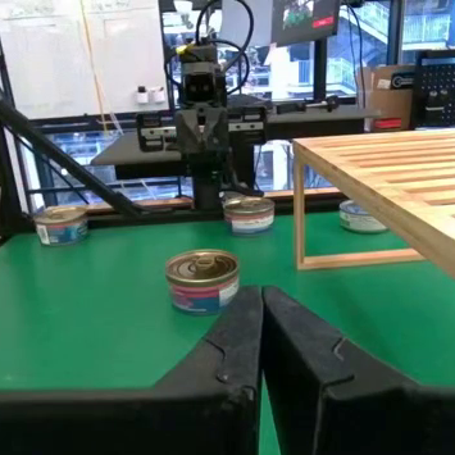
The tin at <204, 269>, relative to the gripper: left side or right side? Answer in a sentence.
With the gripper as reference, the tin at <204, 269> sits to the left.
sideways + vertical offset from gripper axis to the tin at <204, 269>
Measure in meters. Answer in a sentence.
The sideways and vertical offset from the gripper's axis to the tin at <204, 269> is 0.035 meters to the left and 0.154 meters down.
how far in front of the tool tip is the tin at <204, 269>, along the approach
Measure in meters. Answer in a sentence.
Measured along the approach axis, the fingertips are short of the tin at <204, 269> by 0.344 meters.
